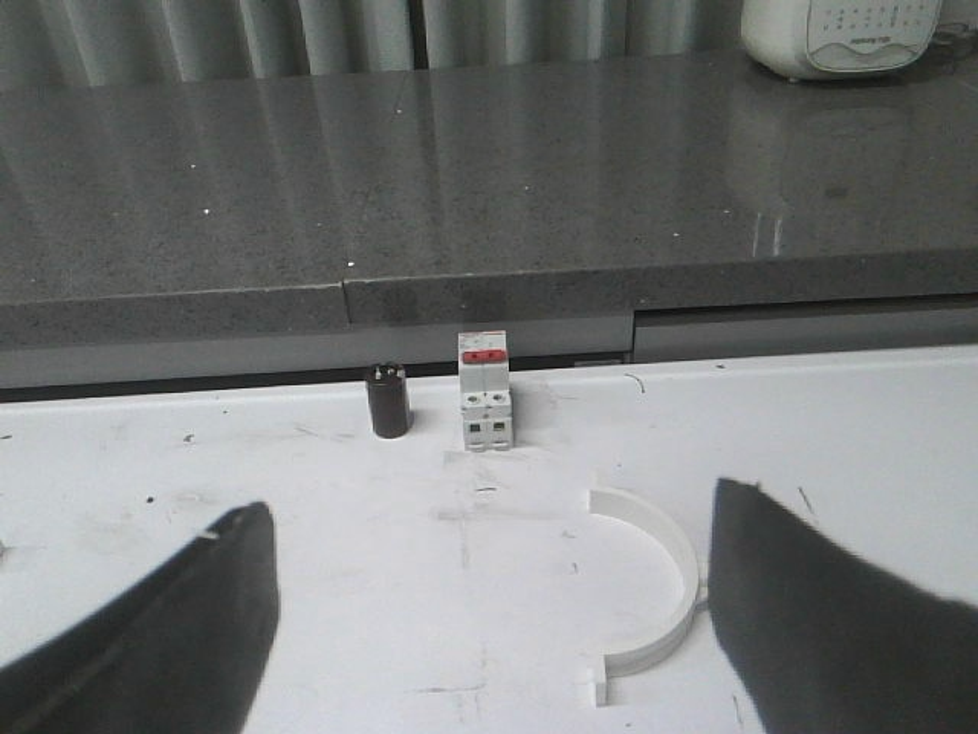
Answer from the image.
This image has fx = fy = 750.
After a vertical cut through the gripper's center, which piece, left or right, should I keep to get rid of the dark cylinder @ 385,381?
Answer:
Right.
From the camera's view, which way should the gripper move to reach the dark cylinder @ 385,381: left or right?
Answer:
Left.
